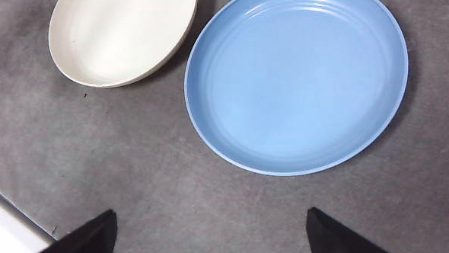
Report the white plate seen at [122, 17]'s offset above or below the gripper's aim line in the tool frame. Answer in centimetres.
Go 5.6 centimetres up.
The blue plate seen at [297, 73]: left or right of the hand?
Should be right.
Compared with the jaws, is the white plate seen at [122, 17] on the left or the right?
left
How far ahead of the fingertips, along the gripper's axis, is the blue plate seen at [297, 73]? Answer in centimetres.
Still 23.0 centimetres.
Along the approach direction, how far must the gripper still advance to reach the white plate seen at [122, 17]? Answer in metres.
Looks like 0.343 metres.
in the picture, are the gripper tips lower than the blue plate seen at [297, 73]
Yes.
